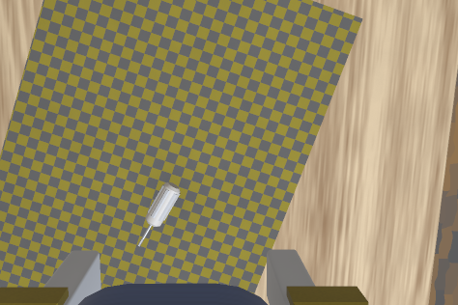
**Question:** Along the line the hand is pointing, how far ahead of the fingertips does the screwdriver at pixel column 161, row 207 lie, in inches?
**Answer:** roughly 10.6 inches

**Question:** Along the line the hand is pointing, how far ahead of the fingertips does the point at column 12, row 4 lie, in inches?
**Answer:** roughly 11.1 inches

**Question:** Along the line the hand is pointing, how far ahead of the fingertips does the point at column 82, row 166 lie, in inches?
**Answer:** roughly 11.3 inches

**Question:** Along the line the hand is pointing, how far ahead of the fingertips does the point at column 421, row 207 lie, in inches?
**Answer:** roughly 11.6 inches

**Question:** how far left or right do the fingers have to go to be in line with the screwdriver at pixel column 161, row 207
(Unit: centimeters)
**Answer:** 3.8 centimeters left

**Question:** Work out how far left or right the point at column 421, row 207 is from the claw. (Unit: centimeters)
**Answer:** 25.8 centimeters right

